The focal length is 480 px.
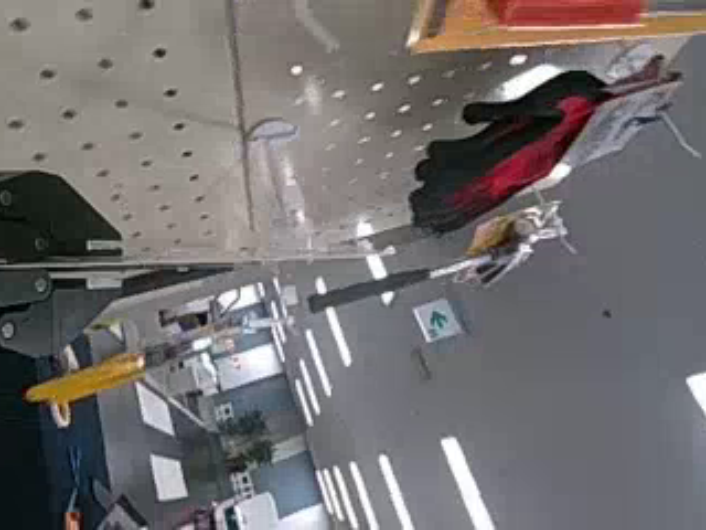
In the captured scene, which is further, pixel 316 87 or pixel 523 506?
pixel 523 506

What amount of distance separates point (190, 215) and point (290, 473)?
6.354 meters

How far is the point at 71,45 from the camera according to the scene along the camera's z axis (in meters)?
0.226

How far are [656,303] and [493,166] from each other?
1534mm

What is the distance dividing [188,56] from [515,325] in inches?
89.75

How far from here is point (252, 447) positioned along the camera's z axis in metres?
6.285

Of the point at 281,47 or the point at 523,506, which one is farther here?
the point at 523,506

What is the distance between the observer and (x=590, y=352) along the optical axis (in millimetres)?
1903

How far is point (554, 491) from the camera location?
2220 mm

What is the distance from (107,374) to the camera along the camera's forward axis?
1.326 ft

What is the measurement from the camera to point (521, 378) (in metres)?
2.340

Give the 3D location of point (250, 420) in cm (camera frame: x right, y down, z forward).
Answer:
(-140.1, 211.8, 638.4)

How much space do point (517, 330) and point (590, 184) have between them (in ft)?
2.655

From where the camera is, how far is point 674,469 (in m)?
1.619

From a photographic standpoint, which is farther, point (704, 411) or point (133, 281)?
point (704, 411)

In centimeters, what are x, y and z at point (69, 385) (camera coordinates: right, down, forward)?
(-24.8, 10.5, 39.7)

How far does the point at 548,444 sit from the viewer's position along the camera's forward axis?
2.221 meters

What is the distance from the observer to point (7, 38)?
0.211 m

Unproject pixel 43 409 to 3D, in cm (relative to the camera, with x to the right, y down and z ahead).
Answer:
(-96.6, 45.2, 140.7)

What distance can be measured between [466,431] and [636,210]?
175.2 cm

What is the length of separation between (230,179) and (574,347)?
6.336 feet

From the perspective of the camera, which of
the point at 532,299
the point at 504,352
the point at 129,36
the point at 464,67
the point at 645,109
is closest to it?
the point at 129,36

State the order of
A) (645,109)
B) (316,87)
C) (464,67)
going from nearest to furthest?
(316,87)
(464,67)
(645,109)
